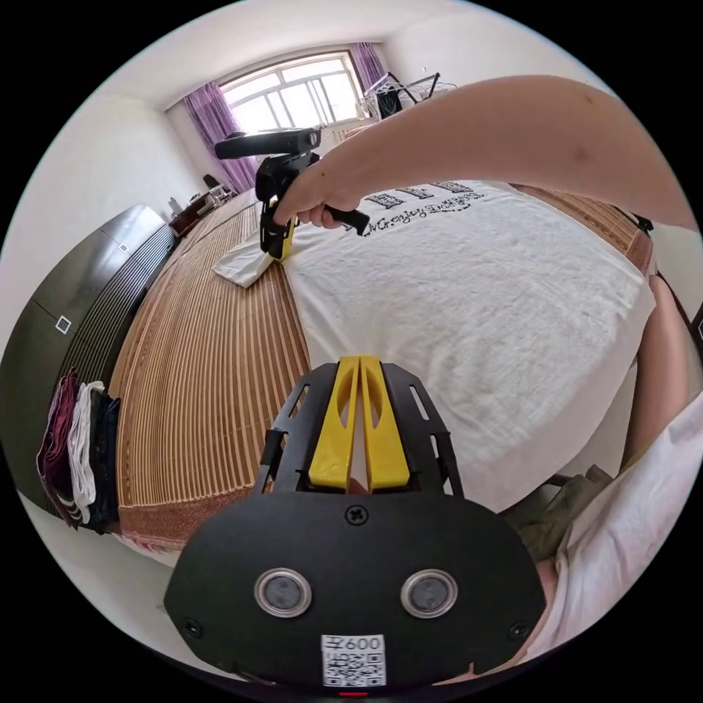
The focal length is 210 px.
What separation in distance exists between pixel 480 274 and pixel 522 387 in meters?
0.222

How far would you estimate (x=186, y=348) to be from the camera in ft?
1.506

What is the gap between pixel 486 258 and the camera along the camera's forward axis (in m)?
0.342

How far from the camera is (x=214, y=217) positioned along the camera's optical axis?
1486 millimetres

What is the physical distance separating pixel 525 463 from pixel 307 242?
0.669m

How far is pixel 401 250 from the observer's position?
40.4cm

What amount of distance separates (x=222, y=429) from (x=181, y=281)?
0.938 m

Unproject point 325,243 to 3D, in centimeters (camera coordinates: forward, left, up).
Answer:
(49.7, 8.0, 30.7)

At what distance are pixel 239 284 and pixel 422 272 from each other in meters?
0.478

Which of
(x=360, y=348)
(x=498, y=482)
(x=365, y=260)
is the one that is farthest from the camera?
(x=365, y=260)

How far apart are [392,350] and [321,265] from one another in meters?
0.286

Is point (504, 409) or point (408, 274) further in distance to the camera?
point (408, 274)

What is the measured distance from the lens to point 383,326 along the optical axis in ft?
1.049

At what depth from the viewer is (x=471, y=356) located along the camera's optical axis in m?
0.257

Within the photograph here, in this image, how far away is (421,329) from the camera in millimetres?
299

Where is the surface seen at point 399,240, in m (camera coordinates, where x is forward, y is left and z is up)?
(0.425, -0.101, 0.273)

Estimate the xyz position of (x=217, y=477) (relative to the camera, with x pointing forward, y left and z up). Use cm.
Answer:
(25.8, 22.4, -19.2)

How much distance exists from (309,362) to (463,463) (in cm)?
26.0

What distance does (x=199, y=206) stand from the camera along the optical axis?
192.4 cm

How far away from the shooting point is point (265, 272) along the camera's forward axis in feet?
1.709

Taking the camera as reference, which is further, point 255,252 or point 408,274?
point 255,252

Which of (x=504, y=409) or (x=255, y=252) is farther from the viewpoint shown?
(x=255, y=252)

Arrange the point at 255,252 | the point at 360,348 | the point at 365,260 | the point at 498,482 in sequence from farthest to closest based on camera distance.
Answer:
the point at 255,252 → the point at 365,260 → the point at 360,348 → the point at 498,482
